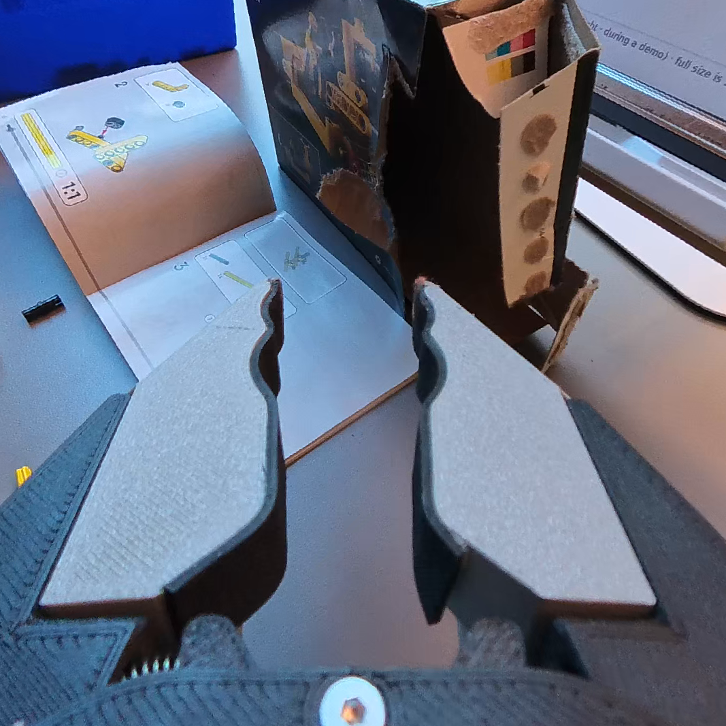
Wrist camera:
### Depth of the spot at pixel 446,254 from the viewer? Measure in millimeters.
193 mm.

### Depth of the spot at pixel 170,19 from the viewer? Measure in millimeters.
354 mm.

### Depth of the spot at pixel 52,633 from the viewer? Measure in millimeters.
61 mm.

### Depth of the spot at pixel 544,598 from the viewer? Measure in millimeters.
65 mm.

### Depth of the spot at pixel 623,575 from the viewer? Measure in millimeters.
68 mm.

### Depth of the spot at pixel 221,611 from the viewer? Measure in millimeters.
70 mm.

